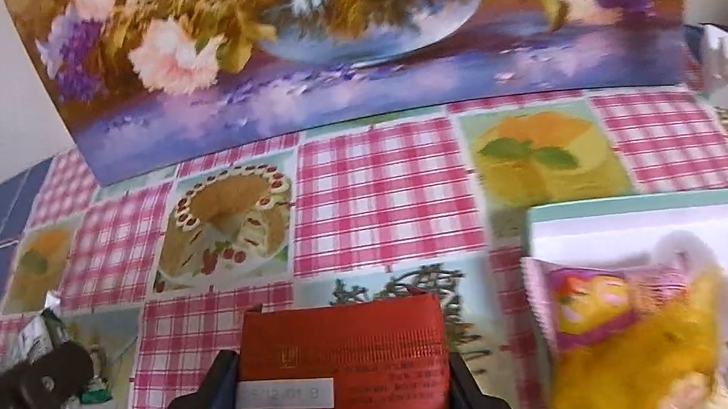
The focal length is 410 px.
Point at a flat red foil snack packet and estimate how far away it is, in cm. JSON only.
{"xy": [344, 368], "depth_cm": 9.9}
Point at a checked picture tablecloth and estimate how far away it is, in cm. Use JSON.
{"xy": [381, 188], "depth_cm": 27.7}
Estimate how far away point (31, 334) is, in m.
0.136
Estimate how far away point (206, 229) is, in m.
0.306
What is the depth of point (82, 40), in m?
0.272
